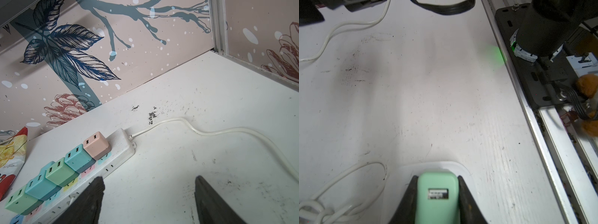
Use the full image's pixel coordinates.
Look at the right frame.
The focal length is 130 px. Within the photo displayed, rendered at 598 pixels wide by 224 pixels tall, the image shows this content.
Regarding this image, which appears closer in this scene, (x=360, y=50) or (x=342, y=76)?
(x=342, y=76)

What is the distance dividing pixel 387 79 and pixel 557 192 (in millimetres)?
279

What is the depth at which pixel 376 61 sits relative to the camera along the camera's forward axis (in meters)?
0.232

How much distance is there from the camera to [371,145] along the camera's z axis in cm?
17.7

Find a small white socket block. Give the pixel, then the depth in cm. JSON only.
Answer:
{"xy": [464, 170], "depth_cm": 16.2}

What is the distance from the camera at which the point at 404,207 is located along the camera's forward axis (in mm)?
64

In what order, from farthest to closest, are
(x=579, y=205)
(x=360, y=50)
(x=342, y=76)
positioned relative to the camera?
1. (x=360, y=50)
2. (x=342, y=76)
3. (x=579, y=205)

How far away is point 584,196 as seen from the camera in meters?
0.154

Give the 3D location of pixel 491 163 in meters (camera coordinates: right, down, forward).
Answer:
(0.053, 0.061, 0.166)

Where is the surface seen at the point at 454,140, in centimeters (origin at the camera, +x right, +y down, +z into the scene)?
(0.7, 3.7, 17.7)

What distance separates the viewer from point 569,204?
0.152m

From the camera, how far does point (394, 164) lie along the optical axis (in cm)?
16.7

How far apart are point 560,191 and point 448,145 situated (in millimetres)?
133

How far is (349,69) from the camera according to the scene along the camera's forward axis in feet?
0.750

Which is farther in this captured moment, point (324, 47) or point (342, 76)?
point (324, 47)

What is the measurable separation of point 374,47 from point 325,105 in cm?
13.8

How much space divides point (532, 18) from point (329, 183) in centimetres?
33.5

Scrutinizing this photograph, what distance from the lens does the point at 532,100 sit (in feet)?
0.615

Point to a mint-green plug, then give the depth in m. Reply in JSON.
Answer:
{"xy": [437, 195], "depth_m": 0.074}
